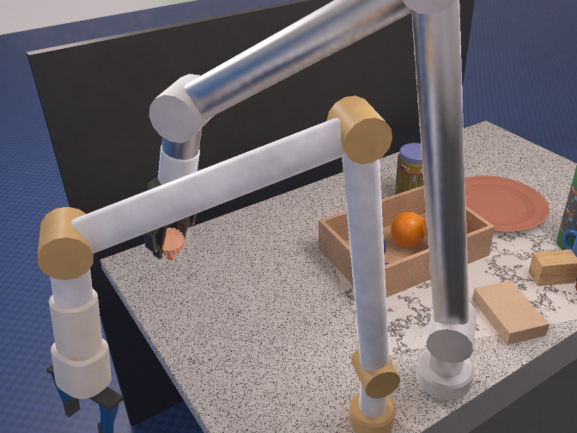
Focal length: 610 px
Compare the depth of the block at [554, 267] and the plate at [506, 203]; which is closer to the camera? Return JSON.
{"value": "block"}
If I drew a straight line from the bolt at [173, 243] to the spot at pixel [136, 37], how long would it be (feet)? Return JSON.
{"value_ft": 1.6}
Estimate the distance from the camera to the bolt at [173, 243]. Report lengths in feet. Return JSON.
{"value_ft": 3.3}
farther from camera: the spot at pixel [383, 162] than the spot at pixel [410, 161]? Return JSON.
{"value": true}
